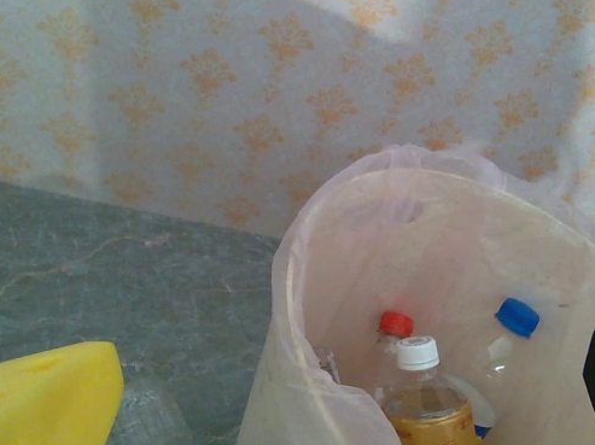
**Question:** left or right: which way does the red cap seen at column 397, row 325 go to reach the blue cap seen at column 515, row 315?
**Answer:** right

**Question:** Moving forward 37 cm, would the gripper's fingertips go farther than the blue cap seen at column 515, row 315? Reply YES or NO.
**Answer:** YES

**Question:** In the direction the gripper is pointing, would moving 60 cm leave the fingertips short of the red cap seen at column 397, row 325? Reply YES or NO.
**Answer:** NO

